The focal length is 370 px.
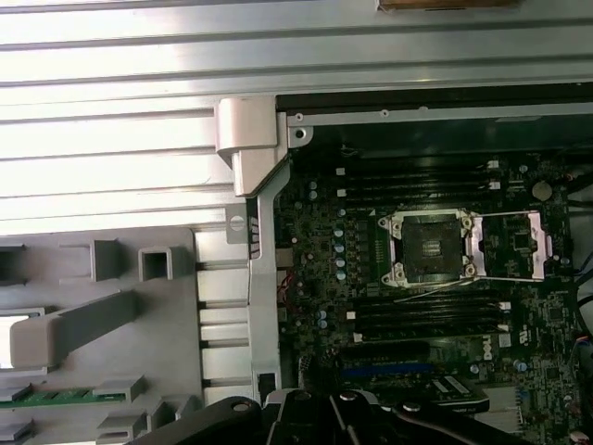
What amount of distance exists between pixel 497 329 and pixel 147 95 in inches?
16.33

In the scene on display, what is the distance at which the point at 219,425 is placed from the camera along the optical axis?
9.1cm

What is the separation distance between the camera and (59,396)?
1.149 ft

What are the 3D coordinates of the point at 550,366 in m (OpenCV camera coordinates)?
(0.253, 0.138, 0.360)

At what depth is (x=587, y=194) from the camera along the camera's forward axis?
0.383 m

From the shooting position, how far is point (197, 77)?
382 mm

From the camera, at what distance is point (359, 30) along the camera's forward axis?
38.6 cm

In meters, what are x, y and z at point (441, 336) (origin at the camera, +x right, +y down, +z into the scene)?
(0.137, 0.102, 0.342)

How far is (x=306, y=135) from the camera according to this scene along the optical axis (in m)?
0.214

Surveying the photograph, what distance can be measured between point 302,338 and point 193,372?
11.7 centimetres

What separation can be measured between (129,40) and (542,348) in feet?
1.727

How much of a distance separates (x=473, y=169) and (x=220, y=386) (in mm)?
335

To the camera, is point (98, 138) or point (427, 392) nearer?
point (427, 392)

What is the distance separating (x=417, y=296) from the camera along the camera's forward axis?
355 mm

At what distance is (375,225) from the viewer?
1.182 feet

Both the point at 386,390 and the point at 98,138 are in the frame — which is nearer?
the point at 386,390

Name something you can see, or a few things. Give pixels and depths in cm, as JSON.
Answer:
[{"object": "CPU socket", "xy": [428, 245], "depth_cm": 35.9}, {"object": "green memory stick", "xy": [56, 394], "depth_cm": 35.2}]
